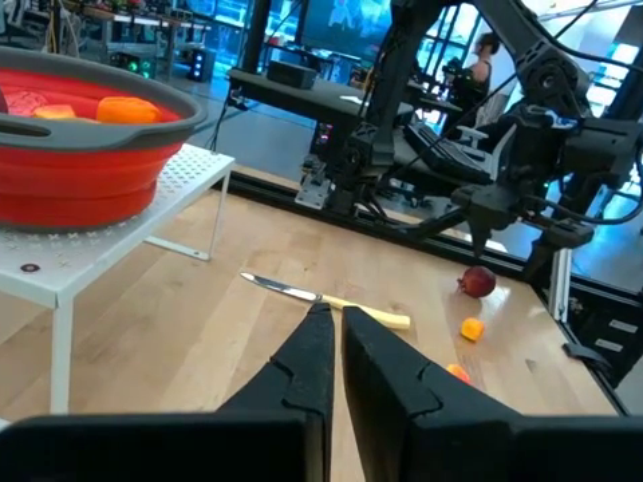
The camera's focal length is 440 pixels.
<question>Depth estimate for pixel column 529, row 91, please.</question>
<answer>55 centimetres</answer>
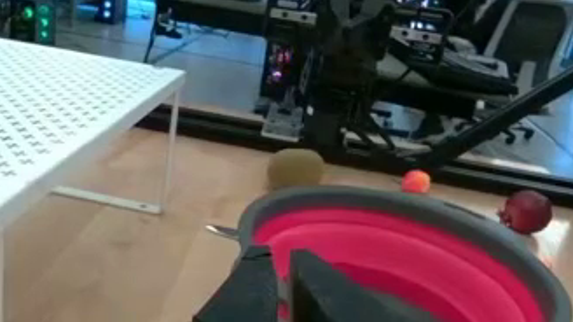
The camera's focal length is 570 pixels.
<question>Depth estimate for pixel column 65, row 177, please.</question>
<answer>26 centimetres</answer>
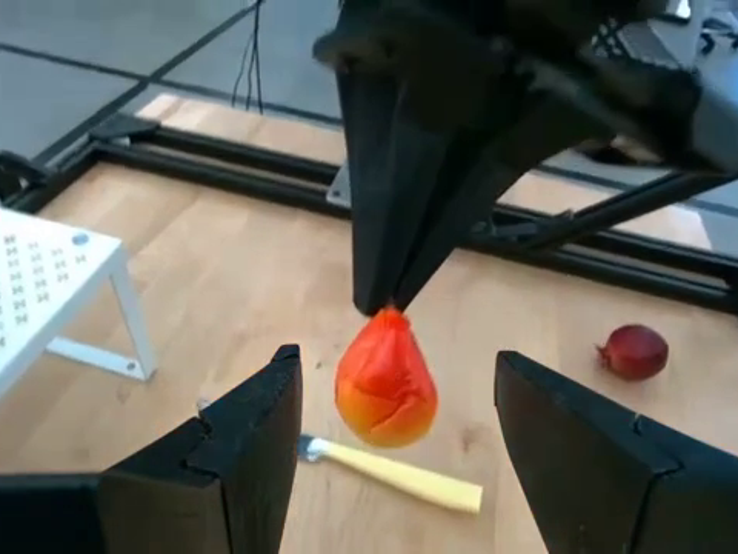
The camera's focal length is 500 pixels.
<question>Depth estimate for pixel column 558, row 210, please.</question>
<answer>60 centimetres</answer>
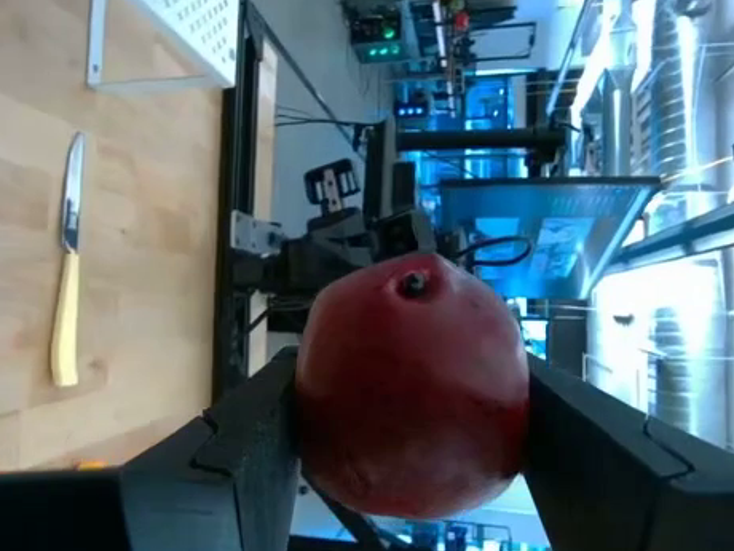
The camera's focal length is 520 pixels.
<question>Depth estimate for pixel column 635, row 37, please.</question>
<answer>492 centimetres</answer>
